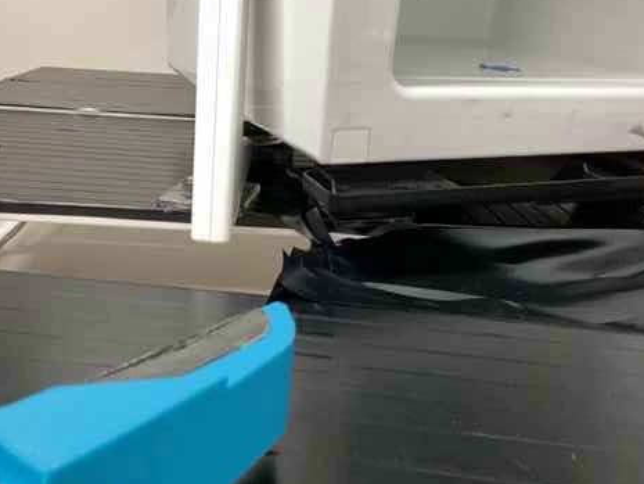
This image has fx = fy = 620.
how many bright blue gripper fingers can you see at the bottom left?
there's one bright blue finger.
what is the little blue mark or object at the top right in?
it's inside the opening of the boxy machine.
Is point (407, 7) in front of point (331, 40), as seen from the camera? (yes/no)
No
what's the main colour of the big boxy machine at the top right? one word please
white
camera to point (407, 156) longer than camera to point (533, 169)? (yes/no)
No
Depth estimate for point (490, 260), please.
14.3 inches
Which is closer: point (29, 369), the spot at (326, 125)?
Point (29, 369)
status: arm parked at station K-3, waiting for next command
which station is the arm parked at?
the arm is parked at station K-3.
